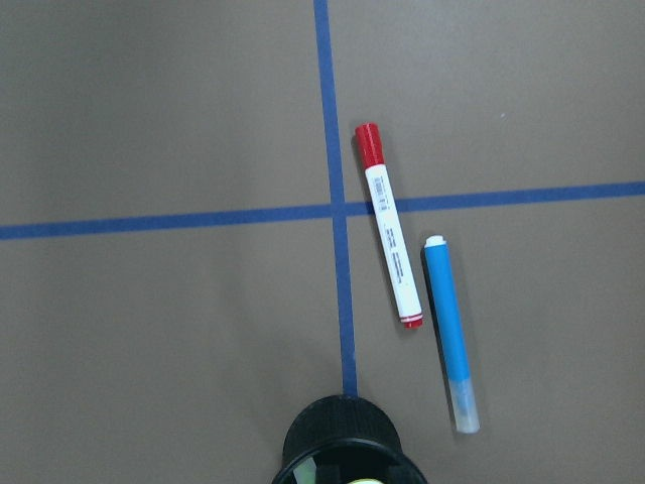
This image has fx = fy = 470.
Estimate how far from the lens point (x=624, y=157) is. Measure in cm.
34.0 centimetres
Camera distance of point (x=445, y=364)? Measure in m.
0.322 metres
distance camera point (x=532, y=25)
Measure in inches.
13.6 inches
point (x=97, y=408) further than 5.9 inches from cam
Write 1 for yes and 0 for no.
1
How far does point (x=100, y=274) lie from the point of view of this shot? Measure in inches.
12.9 inches
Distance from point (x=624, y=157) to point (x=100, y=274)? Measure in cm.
38.8 centimetres
